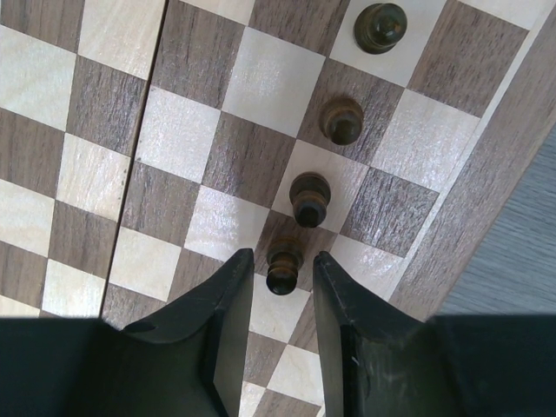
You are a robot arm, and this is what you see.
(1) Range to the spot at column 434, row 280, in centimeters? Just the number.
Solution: 15.7
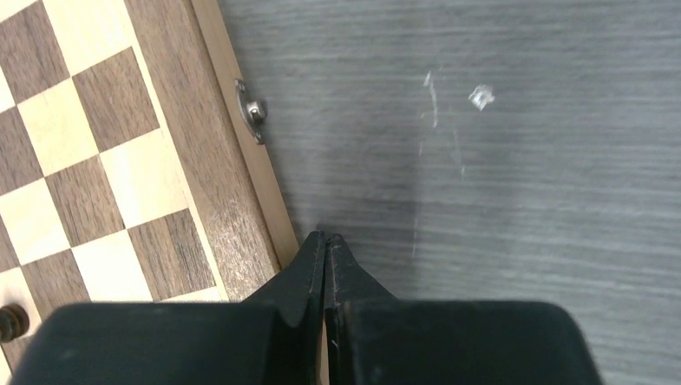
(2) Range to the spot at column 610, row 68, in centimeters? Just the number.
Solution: 12.2
